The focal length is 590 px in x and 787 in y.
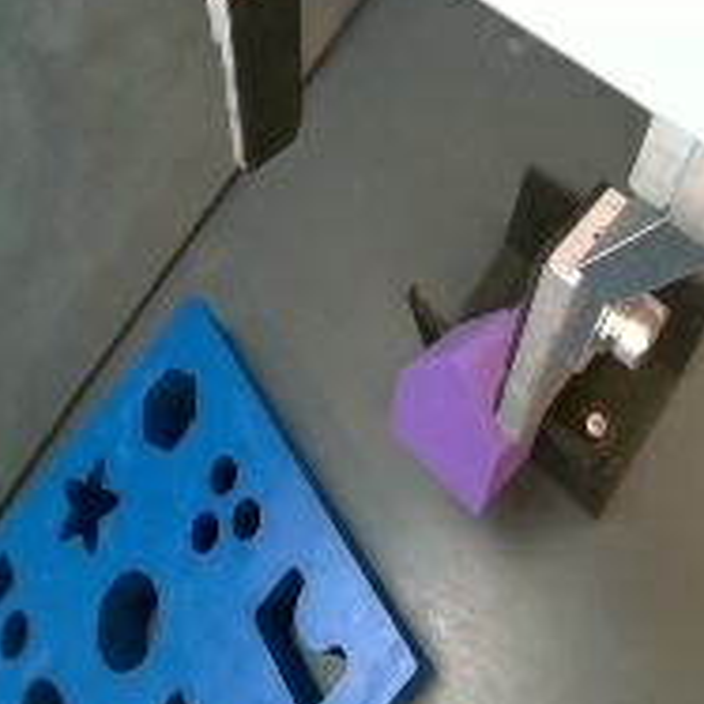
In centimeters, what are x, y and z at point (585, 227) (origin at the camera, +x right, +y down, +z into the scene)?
(4.3, -1.7, 10.9)

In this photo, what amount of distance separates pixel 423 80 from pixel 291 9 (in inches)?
13.18

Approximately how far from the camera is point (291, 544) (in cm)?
31.8

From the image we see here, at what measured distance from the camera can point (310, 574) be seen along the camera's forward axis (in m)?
0.310

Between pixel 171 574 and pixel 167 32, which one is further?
pixel 167 32

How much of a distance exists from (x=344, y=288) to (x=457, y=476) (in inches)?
7.29

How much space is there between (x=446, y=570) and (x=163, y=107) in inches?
12.86

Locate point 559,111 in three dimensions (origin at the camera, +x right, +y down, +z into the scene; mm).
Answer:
(143, -125, 411)

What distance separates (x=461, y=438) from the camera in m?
0.248

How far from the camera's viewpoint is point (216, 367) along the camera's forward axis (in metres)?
0.369

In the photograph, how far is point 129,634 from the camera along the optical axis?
36.2cm

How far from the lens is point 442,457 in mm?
259

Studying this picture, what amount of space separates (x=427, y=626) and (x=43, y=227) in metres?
0.345

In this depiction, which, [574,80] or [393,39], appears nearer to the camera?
[574,80]

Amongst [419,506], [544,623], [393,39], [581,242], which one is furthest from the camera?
[393,39]

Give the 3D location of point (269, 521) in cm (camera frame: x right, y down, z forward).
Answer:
(-4.6, 7.1, 32.7)

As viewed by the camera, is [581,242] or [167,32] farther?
[167,32]

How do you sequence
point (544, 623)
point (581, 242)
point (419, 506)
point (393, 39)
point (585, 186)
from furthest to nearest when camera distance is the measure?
1. point (393, 39)
2. point (585, 186)
3. point (419, 506)
4. point (544, 623)
5. point (581, 242)

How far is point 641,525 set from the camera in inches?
12.44

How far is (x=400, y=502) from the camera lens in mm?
359

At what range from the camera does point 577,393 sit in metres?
0.340

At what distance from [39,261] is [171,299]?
9.7 centimetres

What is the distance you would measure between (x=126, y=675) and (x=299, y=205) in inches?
10.64
